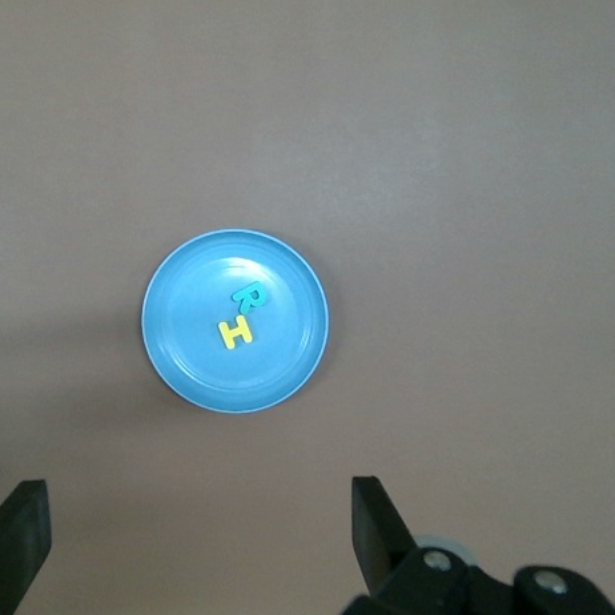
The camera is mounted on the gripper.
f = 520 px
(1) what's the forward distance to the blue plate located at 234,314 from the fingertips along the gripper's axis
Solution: Around 16 in
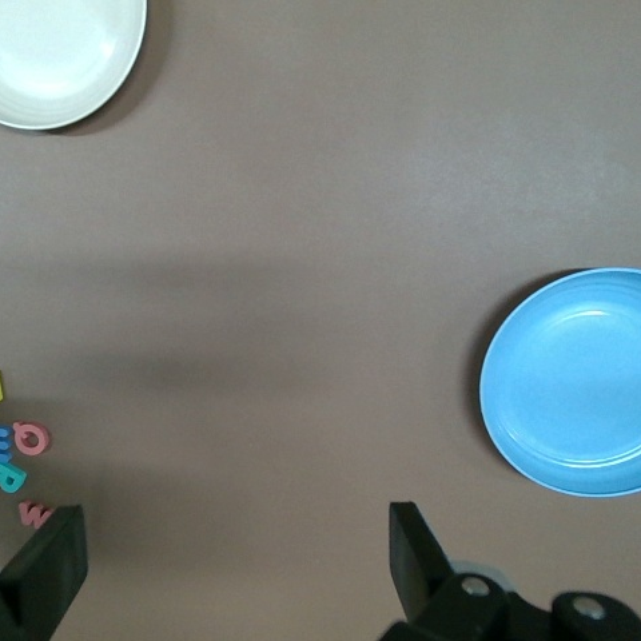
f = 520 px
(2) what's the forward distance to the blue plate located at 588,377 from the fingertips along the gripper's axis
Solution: Around 11 in
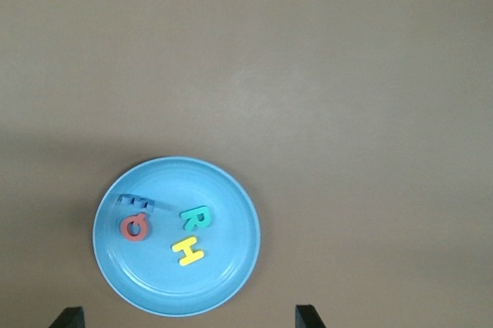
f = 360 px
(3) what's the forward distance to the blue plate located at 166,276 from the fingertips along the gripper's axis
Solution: Around 11 in
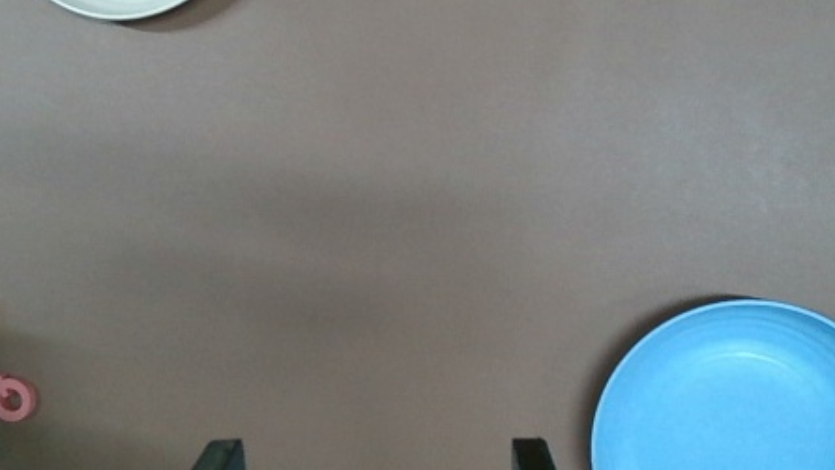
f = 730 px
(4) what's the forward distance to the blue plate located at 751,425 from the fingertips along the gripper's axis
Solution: Around 12 in
